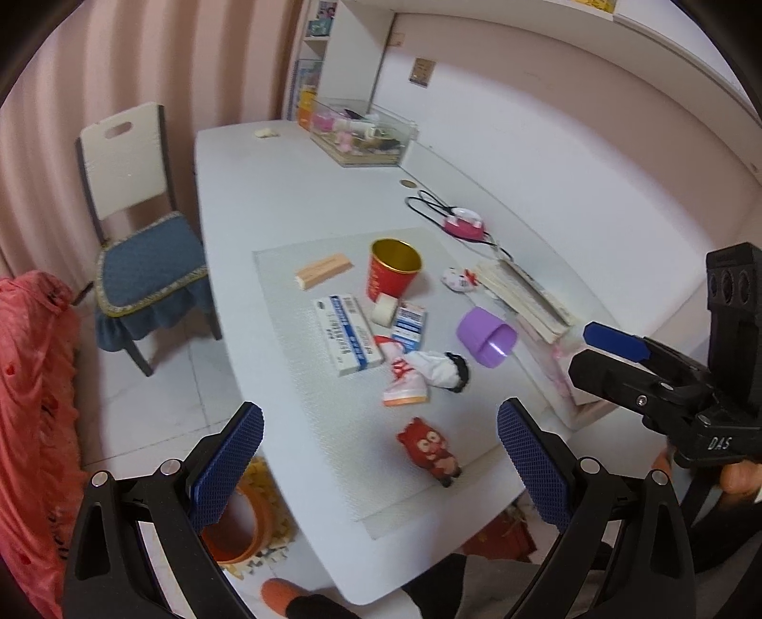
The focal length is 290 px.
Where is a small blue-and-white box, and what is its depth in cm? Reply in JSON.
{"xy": [409, 326], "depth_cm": 38.3}
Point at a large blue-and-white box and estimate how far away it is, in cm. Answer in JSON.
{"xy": [347, 333], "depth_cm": 36.2}
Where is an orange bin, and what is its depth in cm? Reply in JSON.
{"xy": [233, 524], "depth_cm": 63.0}
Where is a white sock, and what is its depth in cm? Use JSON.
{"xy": [405, 388], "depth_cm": 32.9}
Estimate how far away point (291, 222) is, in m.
0.508
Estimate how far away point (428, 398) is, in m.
0.354
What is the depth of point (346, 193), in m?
0.621
